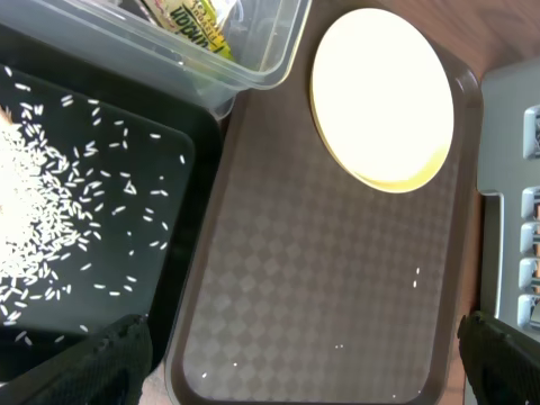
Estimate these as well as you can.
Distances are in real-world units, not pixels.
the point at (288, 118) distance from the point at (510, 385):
11.2 in
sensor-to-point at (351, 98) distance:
14.0 in
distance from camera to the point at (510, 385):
2.7 in
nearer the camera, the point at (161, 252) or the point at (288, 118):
the point at (161, 252)
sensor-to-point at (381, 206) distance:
14.5 in
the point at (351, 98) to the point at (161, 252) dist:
8.9 in
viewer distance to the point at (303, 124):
13.2 in
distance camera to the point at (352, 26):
13.9 in
